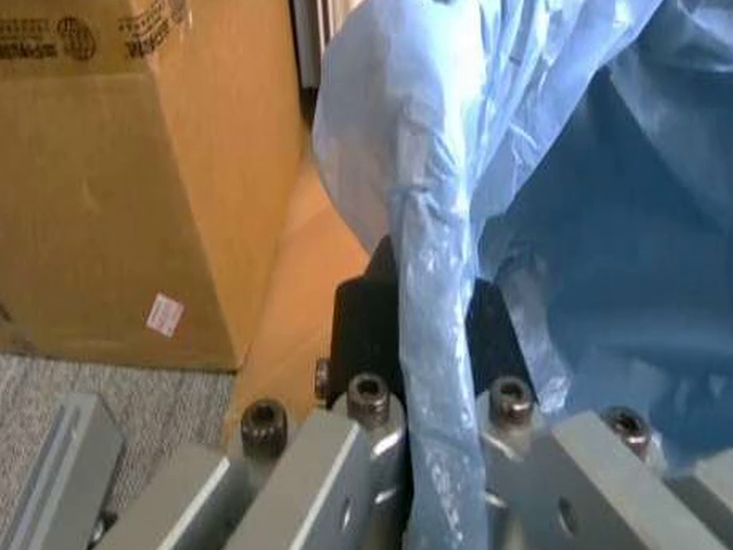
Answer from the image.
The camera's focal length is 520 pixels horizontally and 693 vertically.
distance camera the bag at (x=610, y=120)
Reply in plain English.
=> The range from the camera to the bag at (x=610, y=120) is 20.2 cm.
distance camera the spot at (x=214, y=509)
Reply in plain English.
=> The range from the camera to the spot at (x=214, y=509) is 8.1 cm.
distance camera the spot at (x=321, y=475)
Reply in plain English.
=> The range from the camera to the spot at (x=321, y=475) is 7.8 cm.
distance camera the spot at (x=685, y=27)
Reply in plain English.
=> The range from the camera to the spot at (x=685, y=27) is 17.9 cm.
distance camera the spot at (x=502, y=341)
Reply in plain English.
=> The range from the camera to the spot at (x=502, y=341) is 11.2 cm.
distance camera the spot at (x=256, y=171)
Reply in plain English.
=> The range from the camera to the spot at (x=256, y=171) is 59.7 cm.
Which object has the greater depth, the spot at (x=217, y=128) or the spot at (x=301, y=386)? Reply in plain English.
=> Seen from the camera, of the spot at (x=217, y=128) and the spot at (x=301, y=386) the further one is the spot at (x=301, y=386).
